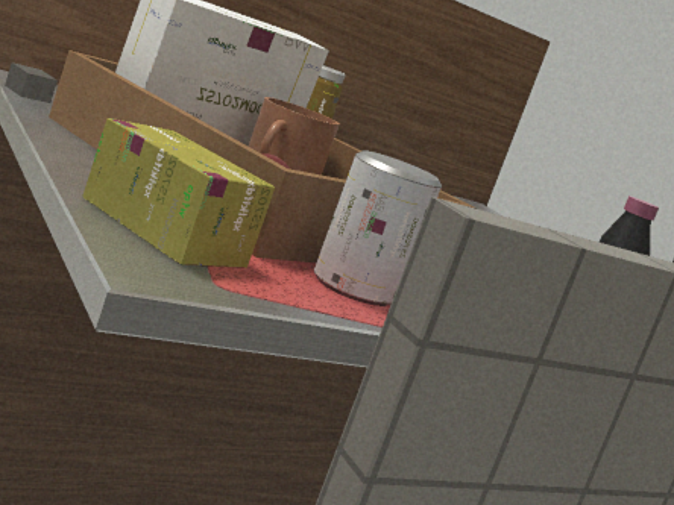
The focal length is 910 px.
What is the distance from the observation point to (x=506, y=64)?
1.497 meters

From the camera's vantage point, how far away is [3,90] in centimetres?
106.9

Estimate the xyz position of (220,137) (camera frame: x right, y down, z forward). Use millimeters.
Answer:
(-99, -100, 798)

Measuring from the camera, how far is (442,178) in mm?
1526

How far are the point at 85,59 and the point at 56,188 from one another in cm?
26.0

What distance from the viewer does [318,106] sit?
1259 millimetres

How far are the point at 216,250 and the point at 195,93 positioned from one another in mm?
335

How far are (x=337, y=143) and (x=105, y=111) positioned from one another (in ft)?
0.854

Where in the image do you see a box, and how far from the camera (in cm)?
(178, 194), 67.3 cm

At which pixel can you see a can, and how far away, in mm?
(375, 228), 713 mm

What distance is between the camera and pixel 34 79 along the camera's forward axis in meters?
1.067

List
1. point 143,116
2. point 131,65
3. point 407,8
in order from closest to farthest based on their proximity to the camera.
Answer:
1. point 143,116
2. point 131,65
3. point 407,8

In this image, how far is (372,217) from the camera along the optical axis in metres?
0.712

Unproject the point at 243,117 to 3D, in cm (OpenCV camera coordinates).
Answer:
(-10.3, -15.0, 102.4)

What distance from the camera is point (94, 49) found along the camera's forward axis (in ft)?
4.027

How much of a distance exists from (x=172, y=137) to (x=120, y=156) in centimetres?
4.9

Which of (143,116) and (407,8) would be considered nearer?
(143,116)

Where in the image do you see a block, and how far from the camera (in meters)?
[31, 82], 1.067 meters

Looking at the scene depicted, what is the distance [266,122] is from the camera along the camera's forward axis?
3.214 ft

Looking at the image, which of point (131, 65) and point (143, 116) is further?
point (131, 65)
